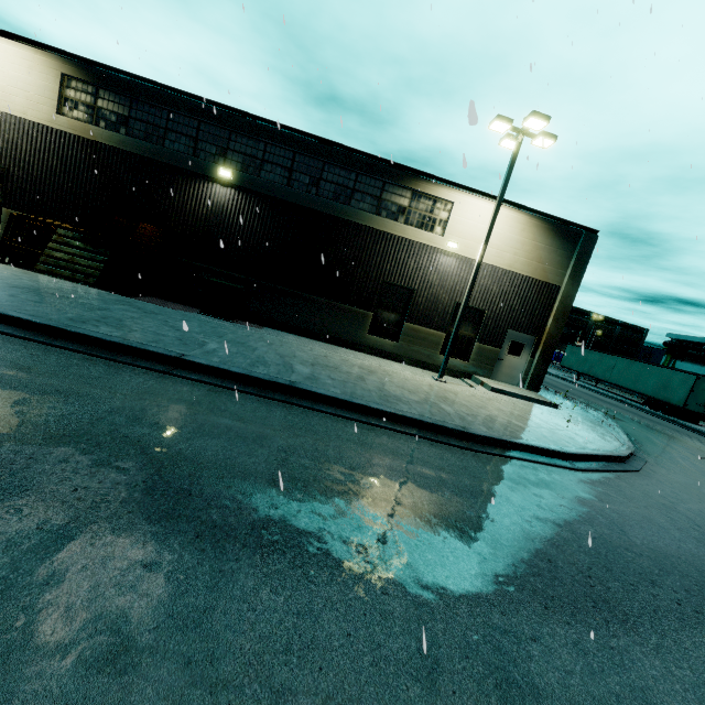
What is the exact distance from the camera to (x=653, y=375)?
2938 centimetres

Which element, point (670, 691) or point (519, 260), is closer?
point (670, 691)

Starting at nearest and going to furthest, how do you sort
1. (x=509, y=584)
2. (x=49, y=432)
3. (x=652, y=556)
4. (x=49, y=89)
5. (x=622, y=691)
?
(x=622, y=691)
(x=509, y=584)
(x=49, y=432)
(x=652, y=556)
(x=49, y=89)

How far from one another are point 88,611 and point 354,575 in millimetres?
2040

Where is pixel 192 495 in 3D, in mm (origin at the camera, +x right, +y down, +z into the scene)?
(-1693, 1507, 3723)

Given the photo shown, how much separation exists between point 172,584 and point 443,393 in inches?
385

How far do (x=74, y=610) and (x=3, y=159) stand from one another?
18.8m

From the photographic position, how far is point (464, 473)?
6371mm

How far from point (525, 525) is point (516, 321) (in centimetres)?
1284

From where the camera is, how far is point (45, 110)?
1355cm

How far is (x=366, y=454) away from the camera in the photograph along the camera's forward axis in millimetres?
5922

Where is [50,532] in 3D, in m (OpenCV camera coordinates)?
(-2.43, 1.44, 2.83)

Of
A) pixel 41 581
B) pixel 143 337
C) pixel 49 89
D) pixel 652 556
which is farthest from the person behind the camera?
pixel 49 89

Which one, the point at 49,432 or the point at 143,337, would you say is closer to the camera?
the point at 49,432

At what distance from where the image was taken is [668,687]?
10.2ft

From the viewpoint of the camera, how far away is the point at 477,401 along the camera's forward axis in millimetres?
11969

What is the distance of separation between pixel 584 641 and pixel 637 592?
5.58 feet

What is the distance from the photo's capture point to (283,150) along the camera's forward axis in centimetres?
1448

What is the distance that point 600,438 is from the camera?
11633 millimetres

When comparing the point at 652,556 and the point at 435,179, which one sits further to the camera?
the point at 435,179

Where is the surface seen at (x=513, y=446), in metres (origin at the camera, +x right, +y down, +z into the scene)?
(3.83, 2.24, 8.37)

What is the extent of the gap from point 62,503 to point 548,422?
12689 mm

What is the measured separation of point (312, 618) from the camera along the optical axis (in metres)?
2.75
